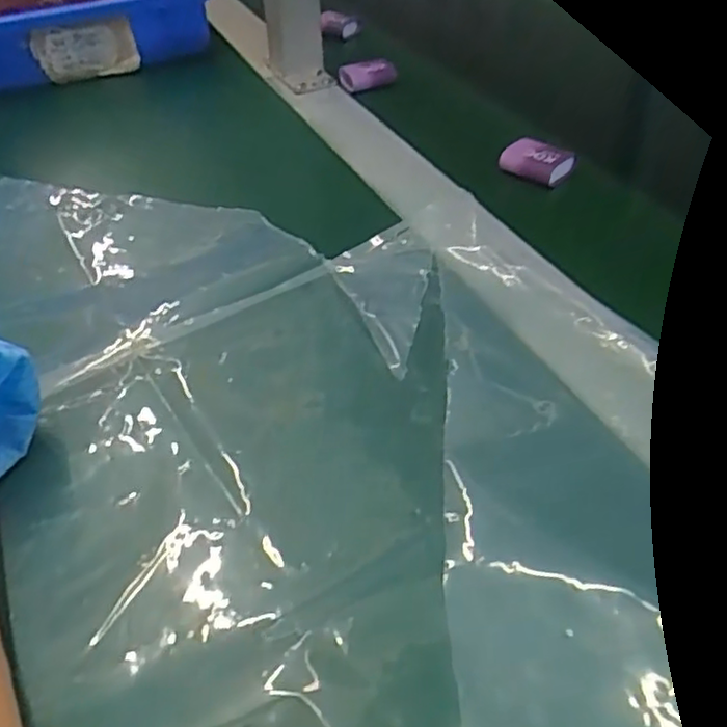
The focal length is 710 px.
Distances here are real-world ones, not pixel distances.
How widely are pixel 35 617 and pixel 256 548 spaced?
0.268 ft

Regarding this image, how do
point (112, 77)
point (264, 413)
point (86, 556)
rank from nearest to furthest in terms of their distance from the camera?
point (86, 556) → point (264, 413) → point (112, 77)

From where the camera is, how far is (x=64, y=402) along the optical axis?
0.337m

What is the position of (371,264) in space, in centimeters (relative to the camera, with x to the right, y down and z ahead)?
(0.4, -5.4, 38.7)

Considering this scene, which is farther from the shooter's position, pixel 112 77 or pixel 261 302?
pixel 112 77

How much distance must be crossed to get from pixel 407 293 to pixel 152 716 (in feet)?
0.728

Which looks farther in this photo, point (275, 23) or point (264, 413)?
point (275, 23)

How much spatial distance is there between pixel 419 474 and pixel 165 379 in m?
0.138

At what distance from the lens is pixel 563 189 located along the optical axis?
1.595 ft

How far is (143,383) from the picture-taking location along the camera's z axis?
0.342m

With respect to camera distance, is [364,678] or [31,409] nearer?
[364,678]

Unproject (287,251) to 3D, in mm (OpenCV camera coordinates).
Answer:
(-43, -63, 402)

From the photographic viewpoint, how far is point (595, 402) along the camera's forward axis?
1.049ft

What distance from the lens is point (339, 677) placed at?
0.225 m

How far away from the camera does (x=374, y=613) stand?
0.795 feet

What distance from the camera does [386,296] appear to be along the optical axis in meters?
0.363

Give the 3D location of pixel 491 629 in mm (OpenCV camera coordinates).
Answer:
(42, 88, 233)

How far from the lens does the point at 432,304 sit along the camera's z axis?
0.356 m

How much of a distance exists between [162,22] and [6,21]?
0.130 m

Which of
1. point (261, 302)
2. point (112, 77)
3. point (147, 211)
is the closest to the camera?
point (261, 302)

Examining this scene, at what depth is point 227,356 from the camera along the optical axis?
1.178 feet

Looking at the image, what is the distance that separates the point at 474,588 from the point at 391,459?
0.227 feet

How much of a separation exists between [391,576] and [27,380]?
0.172m
